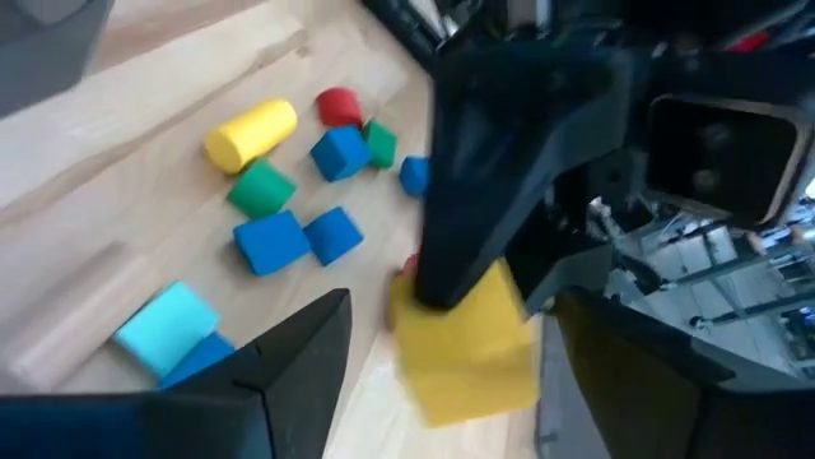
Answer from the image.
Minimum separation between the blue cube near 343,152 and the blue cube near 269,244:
6.7 cm
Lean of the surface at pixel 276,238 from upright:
86°
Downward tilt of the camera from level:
40°
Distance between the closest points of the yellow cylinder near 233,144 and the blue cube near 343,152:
2.5 cm
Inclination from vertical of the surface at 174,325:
89°
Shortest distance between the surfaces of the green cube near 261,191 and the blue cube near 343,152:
4.9 cm
